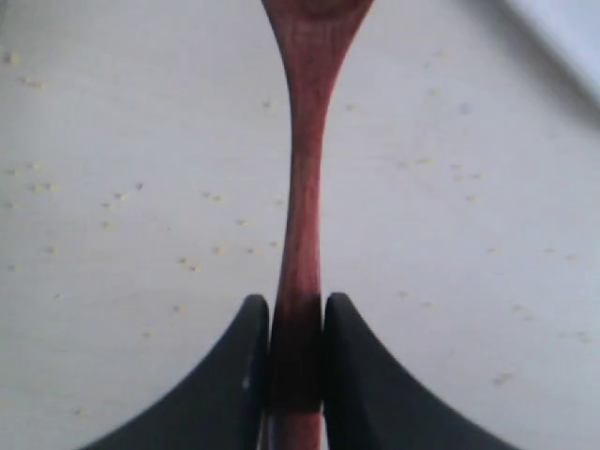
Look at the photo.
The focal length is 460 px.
Moving straight along its axis, the tool tip reaches the level of the wooden spoon at (315, 30) after 0.4 in.
The off-center distance of the wooden spoon at (315, 30) from the gripper centerline is 0.2 in to the right.
